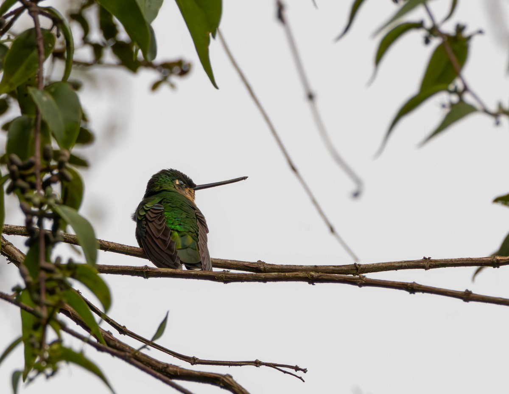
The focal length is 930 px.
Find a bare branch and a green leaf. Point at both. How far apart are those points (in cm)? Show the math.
Bare branch: at (284, 150), depth ~ 45.4 cm
Green leaf: at (67, 37), depth ~ 49.0 cm
Offset in the image plane ~ 12.8 cm
Depth offset = 49.0 - 45.4 = 3.6 cm
Distance = sqrt(offset in the image plane**2 + depth offset**2) = sqrt(12.8**2 + 3.6**2) = 13.3 cm
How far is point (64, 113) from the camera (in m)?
0.464
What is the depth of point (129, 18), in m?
0.502
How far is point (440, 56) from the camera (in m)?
0.459
